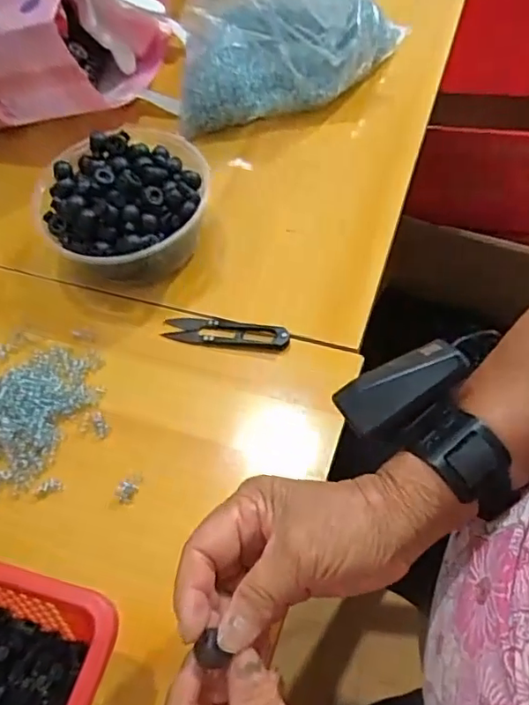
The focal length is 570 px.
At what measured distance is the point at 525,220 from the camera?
87.2cm

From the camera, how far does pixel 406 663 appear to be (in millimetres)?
748

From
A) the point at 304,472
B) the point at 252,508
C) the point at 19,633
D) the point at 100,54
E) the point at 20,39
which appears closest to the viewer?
the point at 252,508

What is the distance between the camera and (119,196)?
1.539 ft

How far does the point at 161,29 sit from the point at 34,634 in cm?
58.9

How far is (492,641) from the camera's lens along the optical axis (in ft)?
0.846

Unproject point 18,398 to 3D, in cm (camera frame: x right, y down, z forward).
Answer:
(-18.2, 3.6, 43.3)

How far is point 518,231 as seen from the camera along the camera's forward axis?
2.913ft

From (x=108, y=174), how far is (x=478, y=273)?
0.783 meters

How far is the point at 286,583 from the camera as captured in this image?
25.6 centimetres

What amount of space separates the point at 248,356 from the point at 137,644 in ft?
0.717

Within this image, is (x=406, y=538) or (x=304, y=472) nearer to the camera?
(x=406, y=538)

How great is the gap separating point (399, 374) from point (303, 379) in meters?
0.141

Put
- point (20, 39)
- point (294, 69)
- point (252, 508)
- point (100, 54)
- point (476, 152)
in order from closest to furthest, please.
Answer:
point (252, 508) < point (20, 39) < point (294, 69) < point (100, 54) < point (476, 152)

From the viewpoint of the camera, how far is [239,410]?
1.412 feet

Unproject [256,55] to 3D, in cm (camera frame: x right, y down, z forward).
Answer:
(-0.7, -27.8, 57.0)

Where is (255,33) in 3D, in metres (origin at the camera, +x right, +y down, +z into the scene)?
(-0.007, -0.284, 0.545)

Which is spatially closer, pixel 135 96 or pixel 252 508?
pixel 252 508

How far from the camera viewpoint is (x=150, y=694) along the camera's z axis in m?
0.339

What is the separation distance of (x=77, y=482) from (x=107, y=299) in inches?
6.35

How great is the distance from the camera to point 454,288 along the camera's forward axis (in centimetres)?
109.1

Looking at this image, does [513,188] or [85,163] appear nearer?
[85,163]

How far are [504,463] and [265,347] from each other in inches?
8.54
